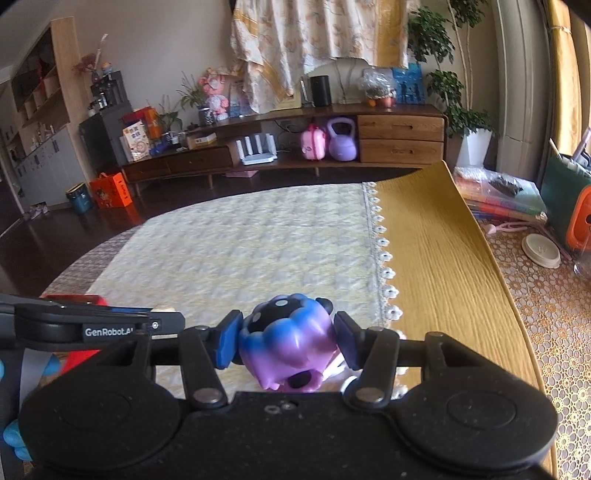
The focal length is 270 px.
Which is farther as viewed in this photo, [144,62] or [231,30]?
[144,62]

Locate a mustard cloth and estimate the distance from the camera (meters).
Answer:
(443, 266), 0.344 meters

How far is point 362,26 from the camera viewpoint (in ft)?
3.818

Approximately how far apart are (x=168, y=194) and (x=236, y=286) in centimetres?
199.4

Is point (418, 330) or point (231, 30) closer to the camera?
point (418, 330)

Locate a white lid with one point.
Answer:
(543, 251)

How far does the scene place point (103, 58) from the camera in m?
1.689

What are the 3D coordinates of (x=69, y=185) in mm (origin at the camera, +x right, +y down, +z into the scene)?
(-2622, -797, 2431)

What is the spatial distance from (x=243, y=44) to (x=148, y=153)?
1.273 meters

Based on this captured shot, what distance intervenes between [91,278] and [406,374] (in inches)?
23.11

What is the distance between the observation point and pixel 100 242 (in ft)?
5.642

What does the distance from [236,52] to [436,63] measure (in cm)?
124.8

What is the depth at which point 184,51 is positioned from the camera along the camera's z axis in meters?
1.588

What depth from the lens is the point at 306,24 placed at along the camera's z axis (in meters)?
1.250

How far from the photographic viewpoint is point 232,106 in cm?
180.1

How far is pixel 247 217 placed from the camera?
0.536m

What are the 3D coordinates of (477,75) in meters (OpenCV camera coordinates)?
(1.085, -1.031, 1.065)

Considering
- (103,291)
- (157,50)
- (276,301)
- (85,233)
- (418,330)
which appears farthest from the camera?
(85,233)

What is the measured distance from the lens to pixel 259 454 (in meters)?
0.040
